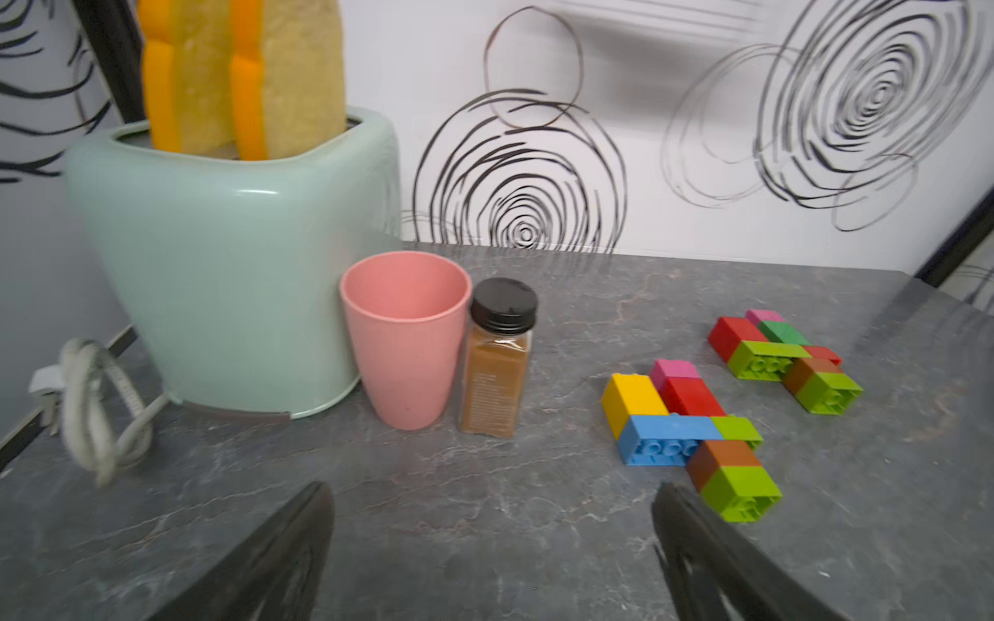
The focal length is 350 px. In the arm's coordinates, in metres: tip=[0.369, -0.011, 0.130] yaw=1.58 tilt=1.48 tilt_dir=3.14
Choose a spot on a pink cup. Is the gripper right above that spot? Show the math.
Pink cup: at (404, 334)
Going straight down, the gripper lands: below the image
Error right in the image ≈ -0.046 m
Error up in the image ≈ 0.102 m
Image right, in the arm's axes = (cos(yaw), sin(yaw)) = (cos(1.58), sin(1.58)) = (-0.009, 1.000)
Image up, in the arm's axes = (-sin(yaw), cos(yaw)) = (-1.000, -0.009)
Move = error right * image right + error up * image up = -0.046 * (-0.009, 1.000) + 0.102 * (-1.000, -0.009) = (-0.102, -0.047) m
Goal = tip + move = (0.369, -0.011) + (-0.102, -0.047) = (0.267, -0.058) m
Length of the move = sqrt((-0.102)^2 + (-0.047)^2) = 0.112 m
Lined up (within 0.02 m)? 0.112 >= 0.02, so no
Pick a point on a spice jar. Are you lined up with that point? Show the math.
Spice jar: at (497, 354)
Going straight down, the gripper lands: below the image
Error right in the image ≈ 0.008 m
Error up in the image ≈ 0.115 m
Image right, in the arm's axes = (cos(yaw), sin(yaw)) = (cos(1.58), sin(1.58)) = (-0.009, 1.000)
Image up, in the arm's axes = (-sin(yaw), cos(yaw)) = (-1.000, -0.009)
Move = error right * image right + error up * image up = 0.008 * (-0.009, 1.000) + 0.115 * (-1.000, -0.009) = (-0.115, 0.007) m
Goal = tip + move = (0.369, -0.011) + (-0.115, 0.007) = (0.254, -0.004) m
Length of the move = sqrt((-0.115)^2 + 0.007^2) = 0.115 m
Lined up (within 0.02 m)? 0.115 >= 0.02, so no
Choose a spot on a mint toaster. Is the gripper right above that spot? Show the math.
Mint toaster: at (231, 257)
Going straight down, the gripper lands: below the image
Error right in the image ≈ -0.131 m
Error up in the image ≈ 0.107 m
Image right, in the arm's axes = (cos(yaw), sin(yaw)) = (cos(1.58), sin(1.58)) = (-0.009, 1.000)
Image up, in the arm's axes = (-sin(yaw), cos(yaw)) = (-1.000, -0.009)
Move = error right * image right + error up * image up = -0.131 * (-0.009, 1.000) + 0.107 * (-1.000, -0.009) = (-0.106, -0.132) m
Goal = tip + move = (0.369, -0.011) + (-0.106, -0.132) = (0.263, -0.143) m
Length of the move = sqrt((-0.106)^2 + (-0.132)^2) = 0.169 m
Lined up (within 0.02 m)? 0.169 >= 0.02, so no
